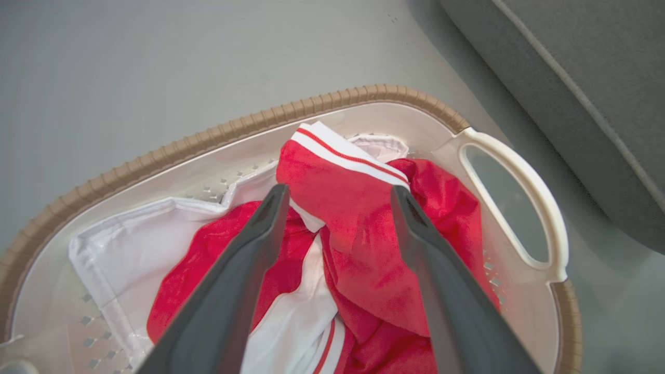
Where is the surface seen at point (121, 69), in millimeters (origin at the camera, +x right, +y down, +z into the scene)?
(-263, -134, 304)

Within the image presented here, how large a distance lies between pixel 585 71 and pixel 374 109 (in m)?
0.250

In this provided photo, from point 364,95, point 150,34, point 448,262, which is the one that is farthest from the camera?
point 150,34

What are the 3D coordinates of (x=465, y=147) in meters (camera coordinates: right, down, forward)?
(0.096, -0.022, 0.182)

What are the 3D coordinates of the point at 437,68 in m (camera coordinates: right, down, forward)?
(0.165, -0.172, 0.397)

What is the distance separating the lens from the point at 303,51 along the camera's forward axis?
1.183ft

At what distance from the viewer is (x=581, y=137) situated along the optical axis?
0.964 ft

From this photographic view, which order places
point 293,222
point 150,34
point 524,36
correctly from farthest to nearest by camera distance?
point 150,34, point 524,36, point 293,222

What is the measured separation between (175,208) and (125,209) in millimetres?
28

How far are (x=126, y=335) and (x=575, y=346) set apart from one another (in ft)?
0.947

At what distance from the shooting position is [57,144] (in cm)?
26.4

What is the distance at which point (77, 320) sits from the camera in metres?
0.135

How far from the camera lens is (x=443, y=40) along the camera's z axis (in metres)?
0.419

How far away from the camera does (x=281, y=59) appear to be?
0.349 meters

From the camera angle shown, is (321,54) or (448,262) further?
(321,54)

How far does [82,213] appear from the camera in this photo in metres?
0.127

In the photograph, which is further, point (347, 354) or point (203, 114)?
point (203, 114)

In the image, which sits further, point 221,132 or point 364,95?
point 364,95

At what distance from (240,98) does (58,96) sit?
0.689ft

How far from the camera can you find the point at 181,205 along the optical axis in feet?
0.552

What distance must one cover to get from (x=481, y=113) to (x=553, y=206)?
0.903ft

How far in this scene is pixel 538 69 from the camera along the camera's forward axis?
0.296 m

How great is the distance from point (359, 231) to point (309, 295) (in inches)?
3.54
